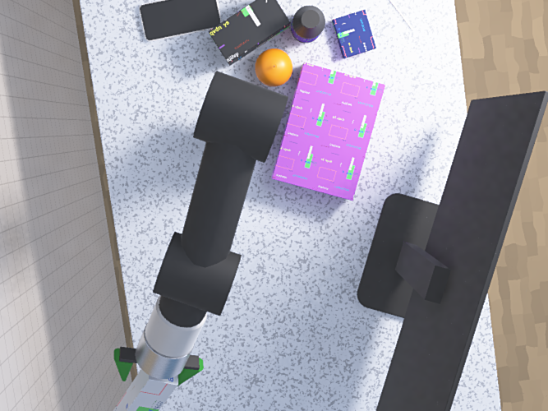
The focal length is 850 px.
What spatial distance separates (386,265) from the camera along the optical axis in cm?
156.0

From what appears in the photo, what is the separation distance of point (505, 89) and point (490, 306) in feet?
2.120

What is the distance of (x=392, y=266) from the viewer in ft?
5.119

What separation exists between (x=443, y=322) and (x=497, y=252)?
183 millimetres

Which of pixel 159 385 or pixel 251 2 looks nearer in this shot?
pixel 159 385

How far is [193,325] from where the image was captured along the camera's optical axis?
1.076 metres

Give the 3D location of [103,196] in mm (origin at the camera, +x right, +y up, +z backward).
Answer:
(-506, 28, -2492)

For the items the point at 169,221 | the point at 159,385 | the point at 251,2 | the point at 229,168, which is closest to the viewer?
the point at 229,168

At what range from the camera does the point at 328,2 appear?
1.523 metres

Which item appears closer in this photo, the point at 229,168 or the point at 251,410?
the point at 229,168

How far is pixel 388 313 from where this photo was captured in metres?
1.570

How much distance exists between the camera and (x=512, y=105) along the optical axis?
48.09 inches

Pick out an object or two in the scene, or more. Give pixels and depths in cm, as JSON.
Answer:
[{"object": "box", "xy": [249, 29], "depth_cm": 145.3}, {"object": "monitor", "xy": [448, 252], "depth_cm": 133.2}]

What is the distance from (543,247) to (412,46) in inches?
47.99

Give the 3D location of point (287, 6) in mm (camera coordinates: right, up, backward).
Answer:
(25, 357, -1522)

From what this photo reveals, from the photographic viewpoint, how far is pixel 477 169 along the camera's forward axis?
4.279ft

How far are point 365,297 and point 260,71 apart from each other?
1.491 ft

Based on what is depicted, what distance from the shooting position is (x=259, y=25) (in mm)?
1453
